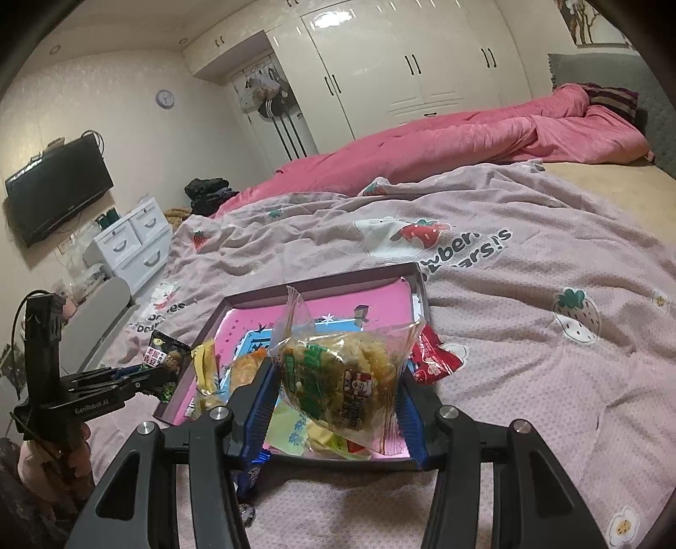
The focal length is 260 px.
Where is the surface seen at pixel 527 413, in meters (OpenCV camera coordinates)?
(0.141, 0.087, 0.137)

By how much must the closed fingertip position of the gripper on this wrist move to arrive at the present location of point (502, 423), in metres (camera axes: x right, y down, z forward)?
(0.120, 0.056, 0.013)

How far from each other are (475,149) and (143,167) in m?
2.23

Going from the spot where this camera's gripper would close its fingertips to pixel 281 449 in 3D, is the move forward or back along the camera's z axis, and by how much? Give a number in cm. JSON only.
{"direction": "forward", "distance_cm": 6.7}

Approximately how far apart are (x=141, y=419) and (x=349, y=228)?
1.484 ft

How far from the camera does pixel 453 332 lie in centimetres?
23.6

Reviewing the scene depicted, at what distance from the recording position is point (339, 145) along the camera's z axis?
2.30 meters

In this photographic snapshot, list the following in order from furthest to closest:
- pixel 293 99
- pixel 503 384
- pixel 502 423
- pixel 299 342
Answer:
pixel 293 99, pixel 503 384, pixel 502 423, pixel 299 342

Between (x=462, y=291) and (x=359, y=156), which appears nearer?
(x=462, y=291)

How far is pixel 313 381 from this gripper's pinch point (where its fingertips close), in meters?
0.04

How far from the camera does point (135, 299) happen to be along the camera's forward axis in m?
1.14

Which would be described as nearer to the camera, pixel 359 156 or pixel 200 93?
pixel 359 156

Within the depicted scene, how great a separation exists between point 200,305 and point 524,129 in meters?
1.02

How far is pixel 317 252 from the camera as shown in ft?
1.48

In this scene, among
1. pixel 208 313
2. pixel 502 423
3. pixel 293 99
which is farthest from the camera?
pixel 293 99

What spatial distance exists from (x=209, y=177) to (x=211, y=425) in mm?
2786

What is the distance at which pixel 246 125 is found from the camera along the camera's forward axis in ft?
9.00

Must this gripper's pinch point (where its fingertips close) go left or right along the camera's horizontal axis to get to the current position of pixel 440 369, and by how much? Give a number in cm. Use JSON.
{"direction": "right", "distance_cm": 6.2}

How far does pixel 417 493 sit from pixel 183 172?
8.595 ft

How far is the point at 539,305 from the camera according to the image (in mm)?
204

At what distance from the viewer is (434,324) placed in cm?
25.5

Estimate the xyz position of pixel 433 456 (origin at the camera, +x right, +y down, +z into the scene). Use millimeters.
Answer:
(28, 46, 60)

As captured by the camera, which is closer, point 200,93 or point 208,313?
point 208,313

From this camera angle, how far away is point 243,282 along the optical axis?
47.2 centimetres

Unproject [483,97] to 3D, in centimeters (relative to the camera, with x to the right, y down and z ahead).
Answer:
(142.6, -191.0, 163.4)

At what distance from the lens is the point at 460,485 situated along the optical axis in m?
0.04

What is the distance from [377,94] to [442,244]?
2422 millimetres
